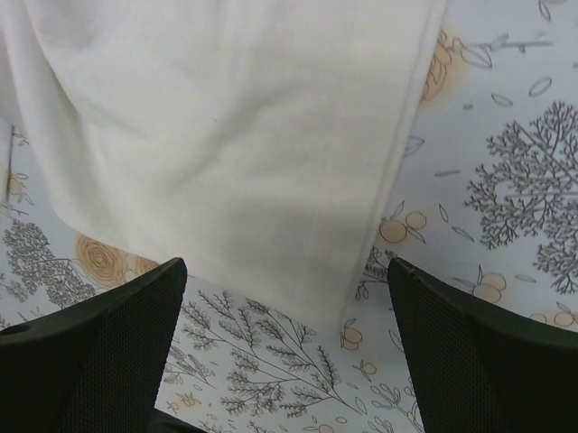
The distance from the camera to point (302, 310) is 18.5 cm.
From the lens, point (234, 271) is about 19.2 cm away.
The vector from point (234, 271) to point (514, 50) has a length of 15.5 cm.
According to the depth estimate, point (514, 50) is 12.3 cm from the camera.
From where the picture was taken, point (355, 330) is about 17.8 cm away.
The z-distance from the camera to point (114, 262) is 22.1 cm.
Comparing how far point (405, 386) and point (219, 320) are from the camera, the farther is point (219, 320).
